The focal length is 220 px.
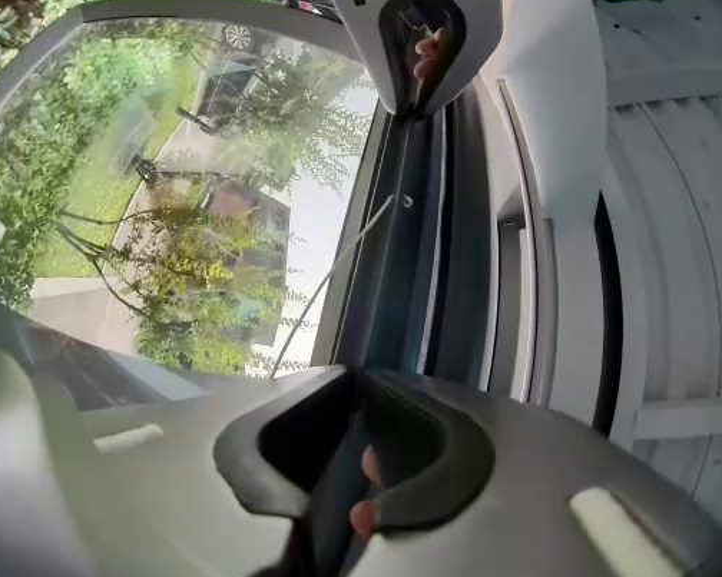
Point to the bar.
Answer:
(401, 268)

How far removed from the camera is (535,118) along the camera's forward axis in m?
0.296

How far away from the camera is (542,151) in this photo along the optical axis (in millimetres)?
368

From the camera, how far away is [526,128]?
0.327m

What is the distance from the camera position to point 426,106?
0.124 meters

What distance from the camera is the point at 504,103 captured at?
0.867ft

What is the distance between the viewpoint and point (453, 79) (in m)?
0.095

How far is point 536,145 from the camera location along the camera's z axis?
1.175 feet

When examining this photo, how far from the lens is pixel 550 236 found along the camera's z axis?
2.060ft
